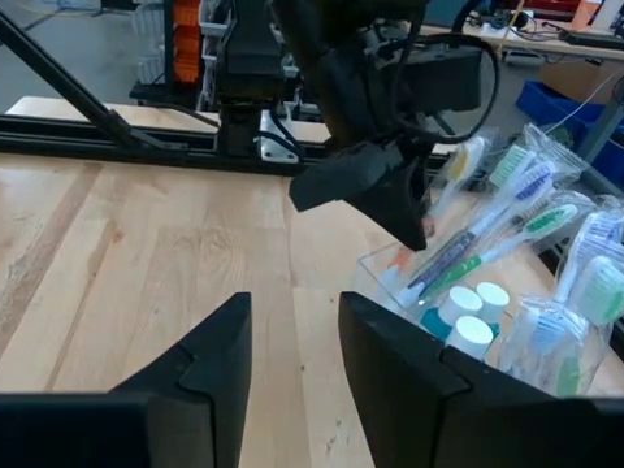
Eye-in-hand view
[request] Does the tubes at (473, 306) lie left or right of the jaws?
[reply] right
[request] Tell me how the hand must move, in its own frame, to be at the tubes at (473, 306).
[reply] 13.8 centimeters to the right, 8.9 centimeters down and 15.3 centimeters forward.
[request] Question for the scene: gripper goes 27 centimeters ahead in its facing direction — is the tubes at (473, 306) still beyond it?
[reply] No.
